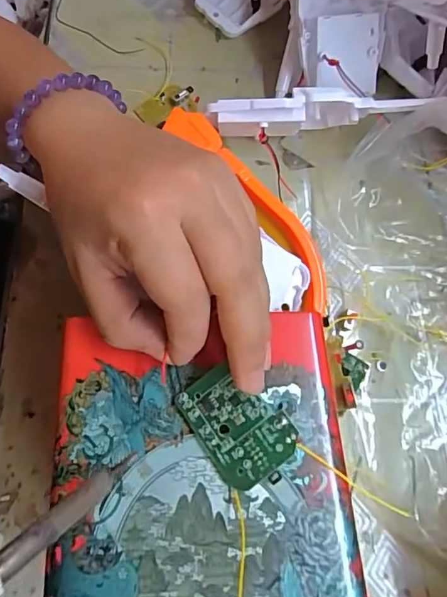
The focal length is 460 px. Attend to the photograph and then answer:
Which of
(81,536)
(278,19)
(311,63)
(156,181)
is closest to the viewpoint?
(156,181)

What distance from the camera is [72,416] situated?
202 millimetres

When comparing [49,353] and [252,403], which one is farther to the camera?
[49,353]

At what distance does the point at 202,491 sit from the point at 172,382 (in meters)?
0.04

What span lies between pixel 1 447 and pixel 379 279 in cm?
25.4

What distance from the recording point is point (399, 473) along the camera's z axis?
0.31 m

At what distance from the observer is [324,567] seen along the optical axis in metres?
0.20

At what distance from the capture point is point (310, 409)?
0.710 ft

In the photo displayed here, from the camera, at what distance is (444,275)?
13.26 inches

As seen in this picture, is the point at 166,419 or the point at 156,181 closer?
the point at 156,181

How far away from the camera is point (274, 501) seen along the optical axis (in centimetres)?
20.7

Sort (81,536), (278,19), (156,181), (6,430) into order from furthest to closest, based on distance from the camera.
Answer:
(278,19) → (6,430) → (81,536) → (156,181)

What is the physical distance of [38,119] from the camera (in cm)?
20.1

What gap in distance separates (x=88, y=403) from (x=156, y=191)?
0.10 m

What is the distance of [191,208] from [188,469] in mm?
104

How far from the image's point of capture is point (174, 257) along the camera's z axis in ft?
0.55

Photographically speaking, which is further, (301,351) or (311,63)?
(311,63)

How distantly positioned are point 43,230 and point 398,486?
26.1 centimetres

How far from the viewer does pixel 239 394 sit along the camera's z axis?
0.20m

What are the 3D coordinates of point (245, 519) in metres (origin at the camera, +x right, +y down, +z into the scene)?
(0.006, 0.078, 0.205)

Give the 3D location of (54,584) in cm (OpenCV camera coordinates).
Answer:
(-6.2, 9.7, 19.2)

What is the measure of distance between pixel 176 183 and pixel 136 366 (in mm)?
86

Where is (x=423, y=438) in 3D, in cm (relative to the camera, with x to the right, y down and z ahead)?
(11.5, 7.5, 31.7)
